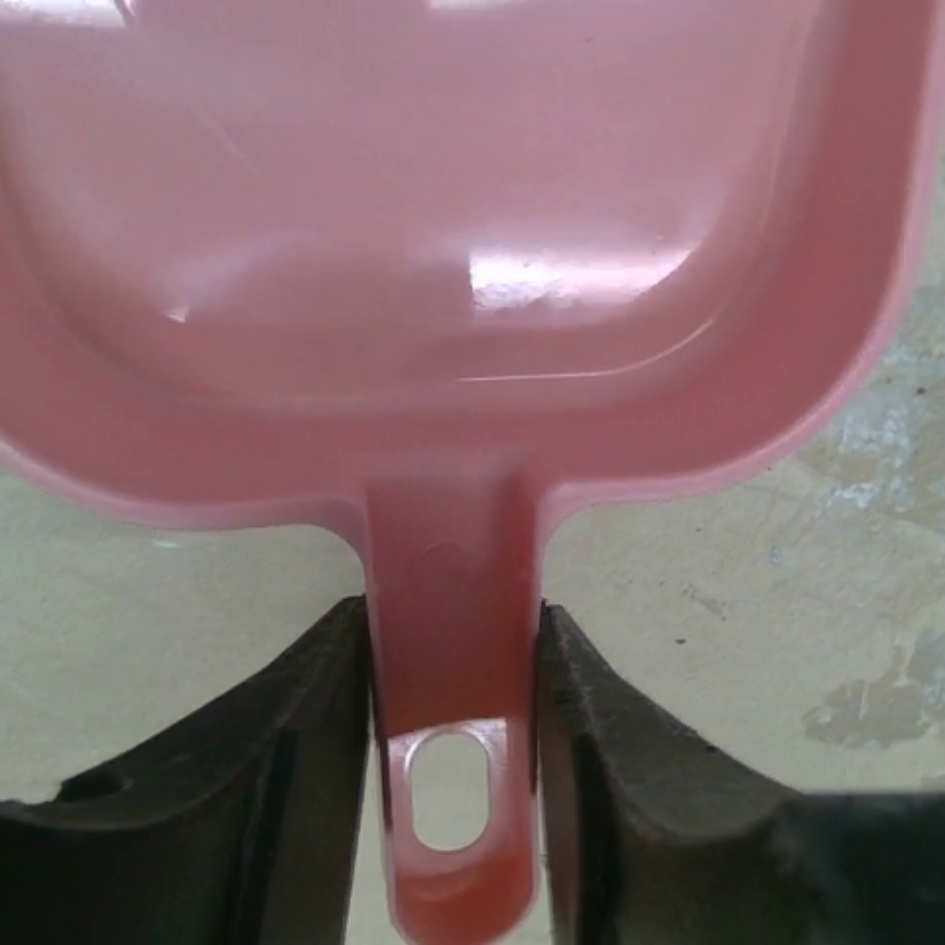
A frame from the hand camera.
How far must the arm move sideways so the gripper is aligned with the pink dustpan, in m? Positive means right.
-0.007
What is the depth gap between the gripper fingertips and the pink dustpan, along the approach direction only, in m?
0.045
